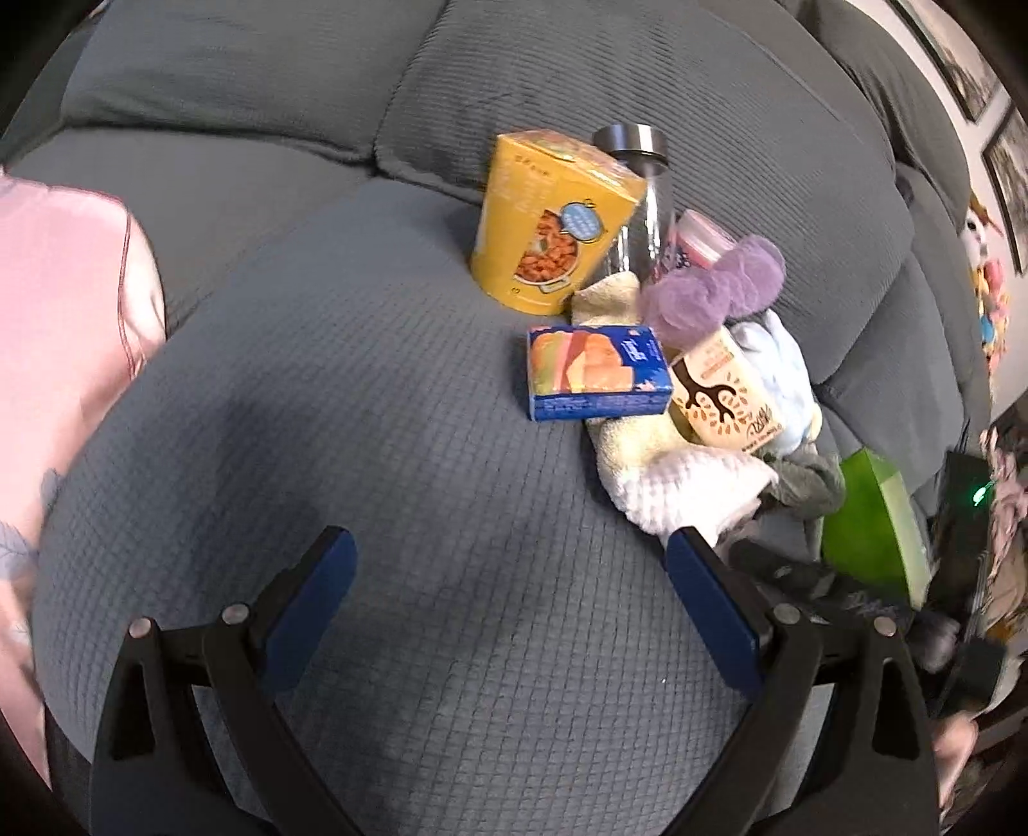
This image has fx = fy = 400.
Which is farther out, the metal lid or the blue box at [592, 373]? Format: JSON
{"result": "metal lid"}
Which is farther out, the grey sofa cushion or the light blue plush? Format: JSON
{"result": "light blue plush"}
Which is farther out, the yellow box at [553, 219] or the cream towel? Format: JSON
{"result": "yellow box"}
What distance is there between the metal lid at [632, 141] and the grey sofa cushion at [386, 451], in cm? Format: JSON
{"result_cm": 29.2}
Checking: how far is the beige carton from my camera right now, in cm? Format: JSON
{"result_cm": 20.7}
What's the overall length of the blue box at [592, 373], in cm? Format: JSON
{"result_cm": 7.2}
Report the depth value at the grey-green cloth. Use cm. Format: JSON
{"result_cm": 18.2}
